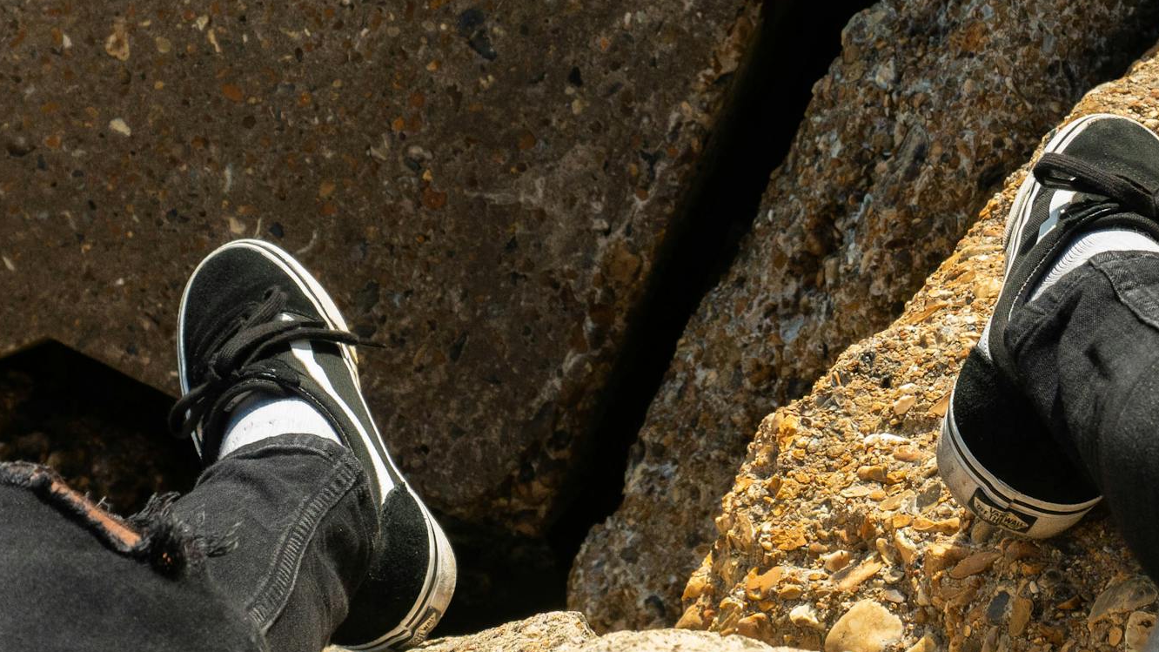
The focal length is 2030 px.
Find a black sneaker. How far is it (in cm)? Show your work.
Location: (315, 364)
Endpoints: (212, 252), (432, 626)
Apparent size = sqrt((432 - 212)^2 + (626 - 252)^2) = 434 px
Real size: about 27.0 cm
Depth = focal length * real size / apparent size = 2030 * 27.0 / 434 = 126.3 cm
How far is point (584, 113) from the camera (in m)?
1.329
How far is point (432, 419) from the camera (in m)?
1.350
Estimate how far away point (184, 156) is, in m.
1.342
